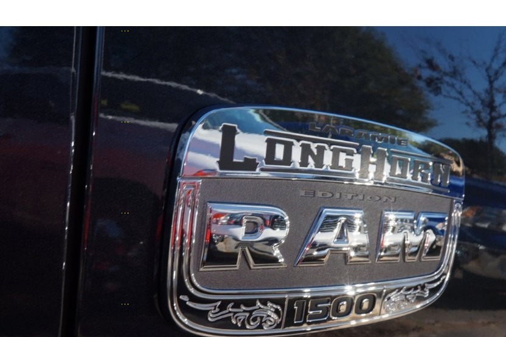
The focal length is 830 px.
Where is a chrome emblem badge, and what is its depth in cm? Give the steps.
Location: (304, 221)
Edge pixels: (170, 234), (459, 209)
Apparent size = √((459 − 170)² + (234 − 209)²) = 290 px
Actual size ≈ 20.0 cm
Distance = focal length × actual size / apparent size = 830 × 20.0 / 290 = 57.2 cm
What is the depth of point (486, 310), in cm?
62.2
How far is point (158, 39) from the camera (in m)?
0.54
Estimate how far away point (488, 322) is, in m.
0.62
